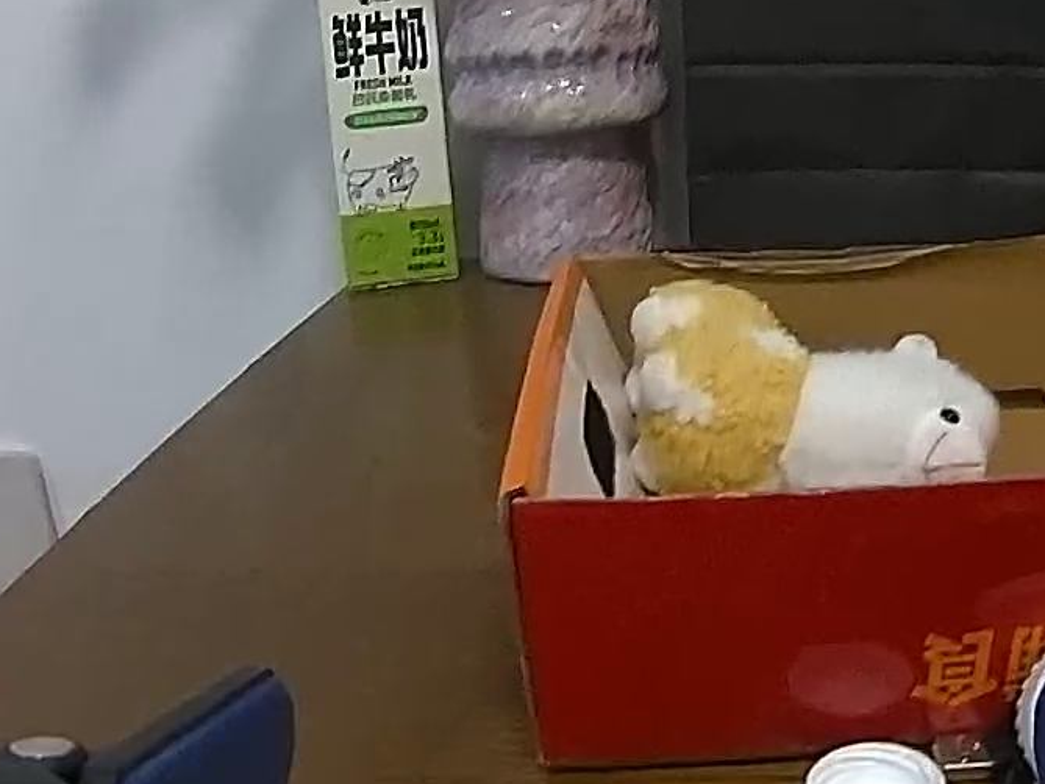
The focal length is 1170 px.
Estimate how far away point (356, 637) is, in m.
0.33
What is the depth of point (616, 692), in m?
0.26
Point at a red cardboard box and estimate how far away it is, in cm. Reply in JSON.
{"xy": [756, 622], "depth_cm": 24.9}
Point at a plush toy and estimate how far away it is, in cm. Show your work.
Position in the image: (731, 403)
Edges: (627, 386), (981, 386)
Apparent span = 981 − 627 = 354 px
Physical span ≈ 11.9 cm
Depth = focal length × physical span ÷ apparent span = 1170 × 11.9 ÷ 354 = 39.3 cm
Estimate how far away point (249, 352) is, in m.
0.87
